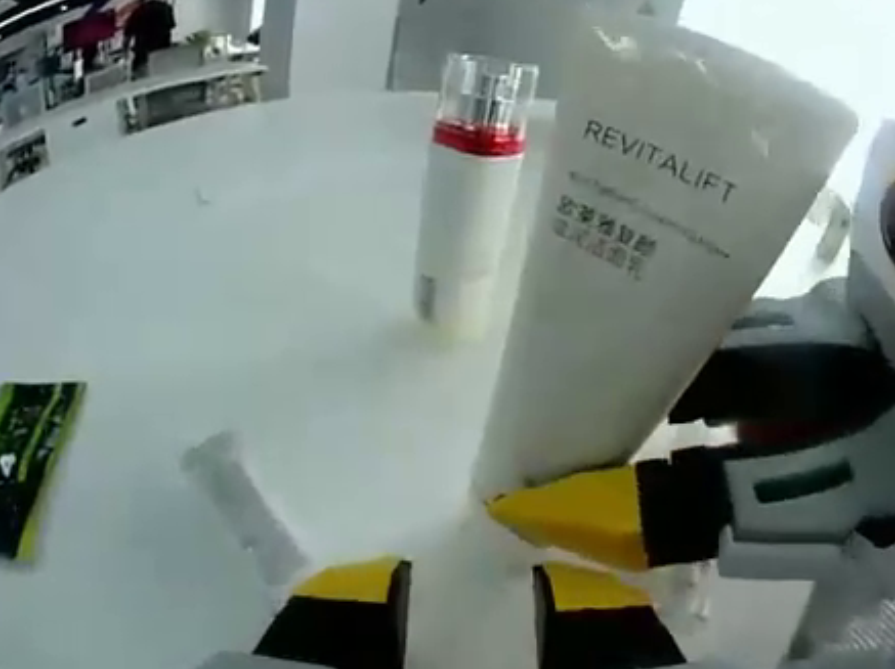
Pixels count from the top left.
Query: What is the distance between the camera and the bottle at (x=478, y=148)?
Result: Its depth is about 7.2 inches.
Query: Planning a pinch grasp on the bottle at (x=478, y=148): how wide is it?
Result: Maybe 1.7 inches.
